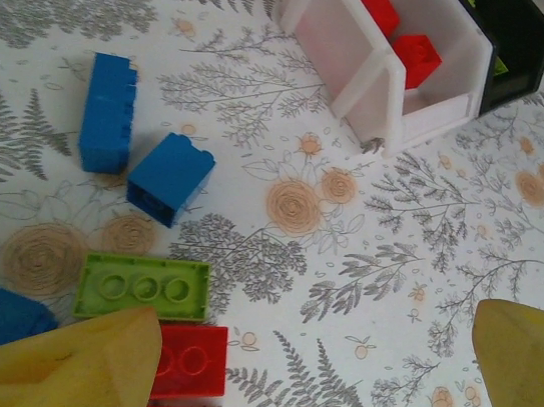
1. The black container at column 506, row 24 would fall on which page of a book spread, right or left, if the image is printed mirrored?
Left.
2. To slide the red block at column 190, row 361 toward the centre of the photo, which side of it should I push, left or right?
Left.
